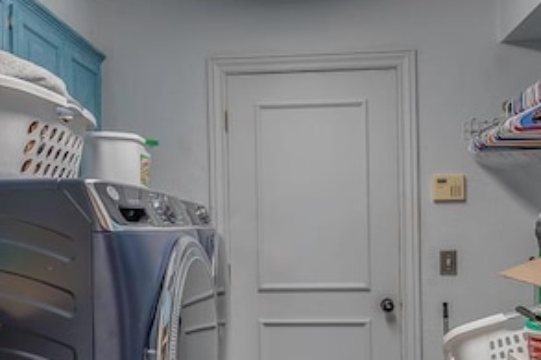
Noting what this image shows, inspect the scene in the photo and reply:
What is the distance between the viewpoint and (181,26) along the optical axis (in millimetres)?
3015

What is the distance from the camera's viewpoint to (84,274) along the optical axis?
126 cm

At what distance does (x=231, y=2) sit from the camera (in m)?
2.99

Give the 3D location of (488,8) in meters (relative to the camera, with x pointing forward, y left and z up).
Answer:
(2.88, -1.01, 0.79)

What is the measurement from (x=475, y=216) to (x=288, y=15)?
129 centimetres

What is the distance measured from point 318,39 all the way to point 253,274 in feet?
3.79

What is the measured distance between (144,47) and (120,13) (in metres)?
0.20

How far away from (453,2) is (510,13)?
0.30m

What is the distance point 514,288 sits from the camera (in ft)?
9.16

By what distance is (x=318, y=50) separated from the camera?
2.93m

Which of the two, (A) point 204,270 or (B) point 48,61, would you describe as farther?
(B) point 48,61

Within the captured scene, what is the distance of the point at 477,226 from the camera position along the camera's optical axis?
2.82 meters

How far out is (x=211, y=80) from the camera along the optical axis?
297 cm

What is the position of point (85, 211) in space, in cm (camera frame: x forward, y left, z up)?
(126, 38, -7)

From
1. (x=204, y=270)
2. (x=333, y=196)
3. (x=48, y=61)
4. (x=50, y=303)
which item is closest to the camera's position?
(x=50, y=303)

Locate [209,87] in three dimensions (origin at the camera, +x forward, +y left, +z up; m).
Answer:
(2.97, 0.29, 0.44)

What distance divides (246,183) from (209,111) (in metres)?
0.39

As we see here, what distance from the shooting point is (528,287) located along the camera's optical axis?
9.20 ft

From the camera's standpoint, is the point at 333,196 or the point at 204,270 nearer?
the point at 204,270

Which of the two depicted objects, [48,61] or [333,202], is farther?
[333,202]

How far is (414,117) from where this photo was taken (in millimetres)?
2865

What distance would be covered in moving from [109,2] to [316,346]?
1.94m

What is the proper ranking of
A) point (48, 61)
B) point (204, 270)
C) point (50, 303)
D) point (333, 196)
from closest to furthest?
1. point (50, 303)
2. point (204, 270)
3. point (48, 61)
4. point (333, 196)
